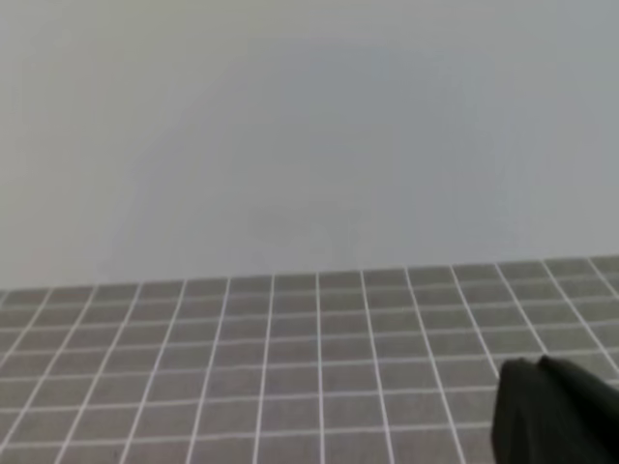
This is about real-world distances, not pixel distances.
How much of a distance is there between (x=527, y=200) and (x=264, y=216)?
278 millimetres

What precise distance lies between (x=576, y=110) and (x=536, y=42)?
8.4 cm

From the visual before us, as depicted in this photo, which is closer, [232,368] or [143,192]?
[232,368]

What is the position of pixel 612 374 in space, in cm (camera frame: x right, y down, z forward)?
(25.9, 10.4, 49.1)

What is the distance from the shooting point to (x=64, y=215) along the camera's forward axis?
2.060ft

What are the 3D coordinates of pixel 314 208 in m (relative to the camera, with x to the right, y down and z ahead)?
(0.016, -0.043, 0.625)

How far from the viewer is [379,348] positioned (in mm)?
541

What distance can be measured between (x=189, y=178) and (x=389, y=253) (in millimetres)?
235

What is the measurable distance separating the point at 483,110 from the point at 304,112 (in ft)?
0.56

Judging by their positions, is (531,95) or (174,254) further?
(174,254)

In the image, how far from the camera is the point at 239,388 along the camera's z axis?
50.4 cm

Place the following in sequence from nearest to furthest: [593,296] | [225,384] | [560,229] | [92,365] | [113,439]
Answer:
[113,439] → [225,384] → [92,365] → [593,296] → [560,229]

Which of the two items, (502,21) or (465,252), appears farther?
(465,252)

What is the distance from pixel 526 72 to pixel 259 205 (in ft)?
0.94

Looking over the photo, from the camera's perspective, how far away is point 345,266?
2.194ft

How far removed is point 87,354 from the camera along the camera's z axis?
1.845 ft

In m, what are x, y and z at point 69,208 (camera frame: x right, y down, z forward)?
(-0.243, -0.043, 0.623)

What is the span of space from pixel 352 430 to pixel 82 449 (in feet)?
0.68

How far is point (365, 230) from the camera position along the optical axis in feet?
2.10

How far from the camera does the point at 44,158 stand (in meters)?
0.59

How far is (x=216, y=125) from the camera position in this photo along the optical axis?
57.1cm

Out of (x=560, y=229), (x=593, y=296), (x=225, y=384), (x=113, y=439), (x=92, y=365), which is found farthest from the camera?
(x=560, y=229)

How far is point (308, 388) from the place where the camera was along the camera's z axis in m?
0.50
